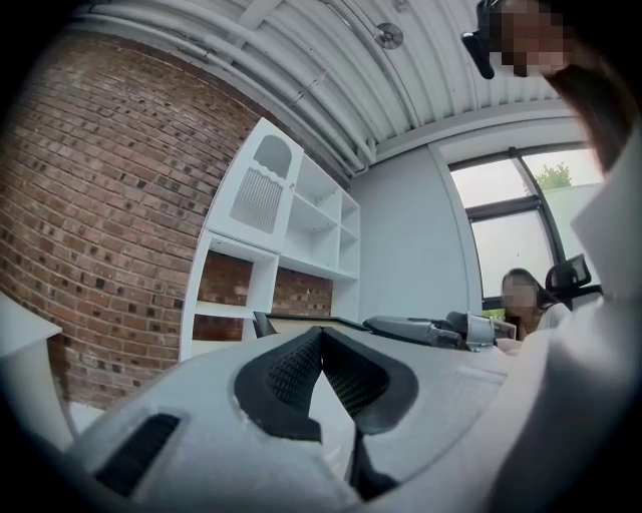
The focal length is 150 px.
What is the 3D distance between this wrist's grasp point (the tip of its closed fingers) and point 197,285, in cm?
45.8

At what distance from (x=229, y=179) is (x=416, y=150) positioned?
1.855m

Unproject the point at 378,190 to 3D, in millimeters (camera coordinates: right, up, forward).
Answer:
(621, 693, 1521)

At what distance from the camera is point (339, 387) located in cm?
8.0

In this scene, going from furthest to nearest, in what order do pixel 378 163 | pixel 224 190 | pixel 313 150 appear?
pixel 378 163 → pixel 313 150 → pixel 224 190

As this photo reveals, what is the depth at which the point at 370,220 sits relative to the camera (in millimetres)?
1488

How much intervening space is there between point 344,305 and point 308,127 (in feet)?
5.107

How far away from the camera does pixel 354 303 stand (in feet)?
3.480

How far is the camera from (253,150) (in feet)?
1.760

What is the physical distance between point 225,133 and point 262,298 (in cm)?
102.5

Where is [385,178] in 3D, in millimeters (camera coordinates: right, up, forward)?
(709, 838, 1502)

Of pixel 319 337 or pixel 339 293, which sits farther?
pixel 339 293

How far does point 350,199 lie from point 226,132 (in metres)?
1.014

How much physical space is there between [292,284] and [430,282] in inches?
40.79

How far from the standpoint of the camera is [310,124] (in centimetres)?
115.4

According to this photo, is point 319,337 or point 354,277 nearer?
point 319,337

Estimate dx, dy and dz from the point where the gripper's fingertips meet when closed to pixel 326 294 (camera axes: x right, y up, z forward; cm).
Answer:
(3.3, -28.5, 114.4)

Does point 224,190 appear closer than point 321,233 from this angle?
Yes

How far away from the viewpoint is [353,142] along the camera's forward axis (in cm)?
150.5

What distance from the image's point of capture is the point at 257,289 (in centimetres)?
63.5

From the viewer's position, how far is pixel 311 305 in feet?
3.645

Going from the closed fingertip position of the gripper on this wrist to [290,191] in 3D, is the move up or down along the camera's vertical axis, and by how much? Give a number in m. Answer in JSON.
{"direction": "up", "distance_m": 0.346}

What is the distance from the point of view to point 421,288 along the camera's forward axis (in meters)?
1.037

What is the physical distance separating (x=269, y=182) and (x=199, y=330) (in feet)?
2.472

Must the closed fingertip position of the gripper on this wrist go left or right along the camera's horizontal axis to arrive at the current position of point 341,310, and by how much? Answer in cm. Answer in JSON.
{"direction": "right", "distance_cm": 14.5}

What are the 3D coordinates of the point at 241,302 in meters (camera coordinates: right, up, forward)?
(-0.429, -0.256, 0.734)

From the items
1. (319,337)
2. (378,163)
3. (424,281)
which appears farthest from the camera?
(378,163)
